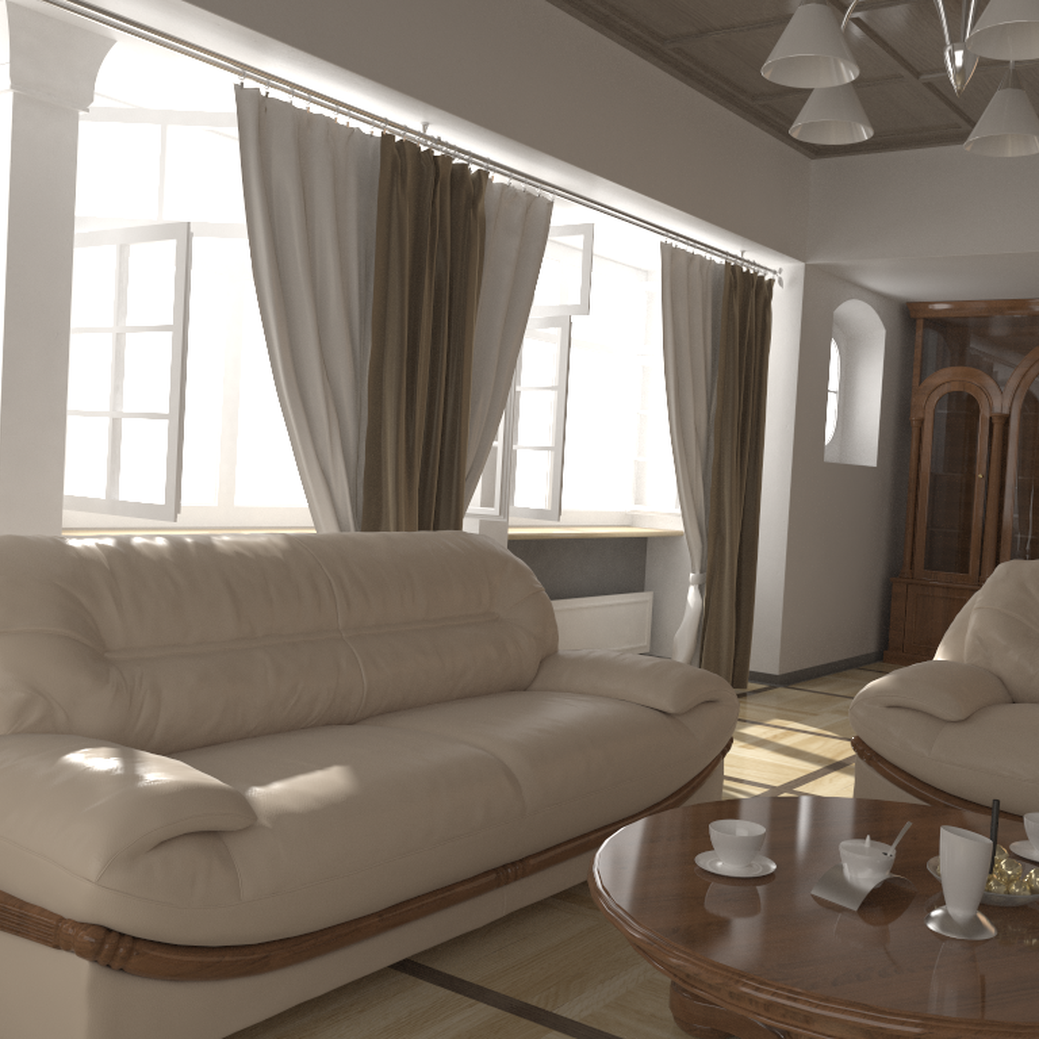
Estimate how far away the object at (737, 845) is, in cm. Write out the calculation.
Opposite edges: (709, 833), (765, 833)
Real size ≈ 10.4 cm
Size in pixels = 765 − 709 = 56 px
Focal length ≈ 1200 px
Depth = focal length × real size ÷ size in pixels = 1200 × 10.4 ÷ 56 = 222.9 cm
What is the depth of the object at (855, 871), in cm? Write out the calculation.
Opposite edges: (908, 821), (852, 911)
Real size ≈ 18.7 cm
Size in pixels = √((908 − 852)² + (911 − 821)²) = 106 px
Depth = focal length × real size ÷ size in pixels = 1200 × 18.7 ÷ 106 = 211.7 cm
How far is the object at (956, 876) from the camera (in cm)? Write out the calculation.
Opposite edges: (976, 832), (958, 939)
Real size ≈ 17.8 cm
Size in pixels = √((976 − 958)² + (939 − 832)²) = 109 px
Depth = focal length × real size ÷ size in pixels = 1200 × 17.8 ÷ 109 = 196.0 cm
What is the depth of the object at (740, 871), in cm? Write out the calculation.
Opposite edges: (695, 861), (775, 868)
Real size ≈ 15.0 cm
Size in pixels = √((775 − 695)² + (868 − 861)²) = 80 px
Depth = focal length × real size ÷ size in pixels = 1200 × 15.0 ÷ 80 = 225.0 cm
